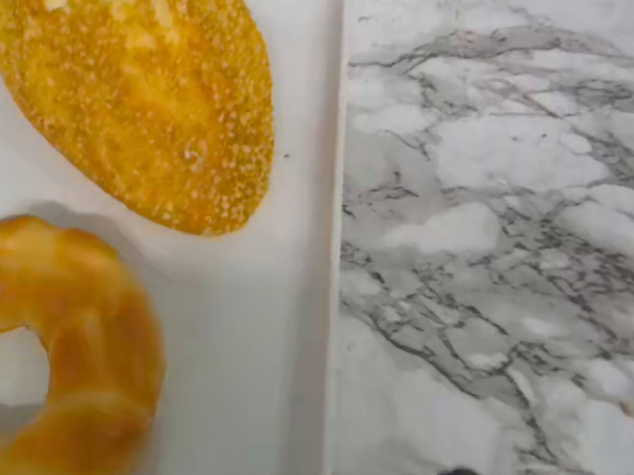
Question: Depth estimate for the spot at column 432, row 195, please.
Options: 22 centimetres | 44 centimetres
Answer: 22 centimetres

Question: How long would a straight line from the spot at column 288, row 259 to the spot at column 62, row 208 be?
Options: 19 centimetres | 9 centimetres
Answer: 9 centimetres

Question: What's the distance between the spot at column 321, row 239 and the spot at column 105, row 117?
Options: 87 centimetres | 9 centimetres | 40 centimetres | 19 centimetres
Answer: 9 centimetres

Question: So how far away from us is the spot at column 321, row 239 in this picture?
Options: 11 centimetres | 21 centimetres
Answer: 21 centimetres

